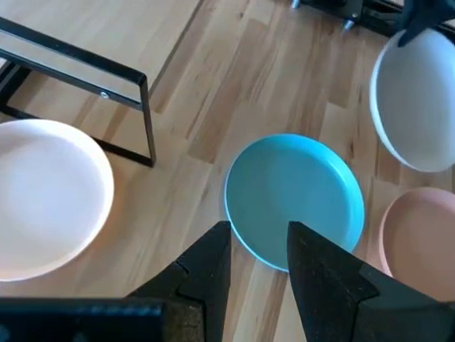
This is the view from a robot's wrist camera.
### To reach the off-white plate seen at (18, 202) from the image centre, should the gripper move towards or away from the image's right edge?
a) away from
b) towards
a

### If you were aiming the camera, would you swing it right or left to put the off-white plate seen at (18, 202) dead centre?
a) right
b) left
b

